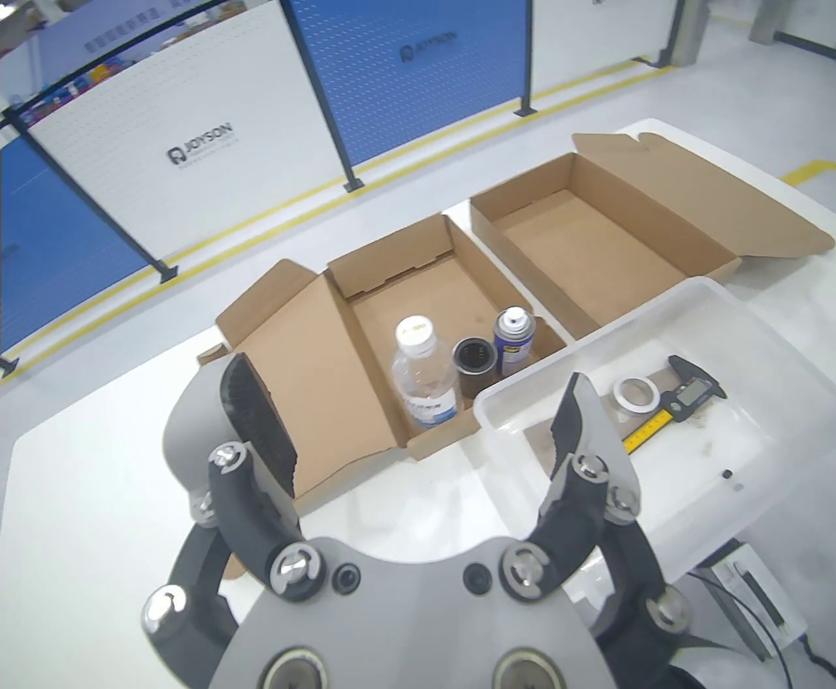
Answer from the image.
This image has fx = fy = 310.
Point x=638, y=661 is 30.4 centimetres above the work surface.
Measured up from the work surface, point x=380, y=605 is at 31.9 centimetres.
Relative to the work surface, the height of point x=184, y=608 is 31.6 centimetres.
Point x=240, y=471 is 31.1 centimetres above the work surface.
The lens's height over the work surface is 38.6 centimetres.
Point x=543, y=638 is 31.6 centimetres above the work surface.
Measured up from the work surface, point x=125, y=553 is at 0.0 centimetres.
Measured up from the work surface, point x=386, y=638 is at 32.1 centimetres.
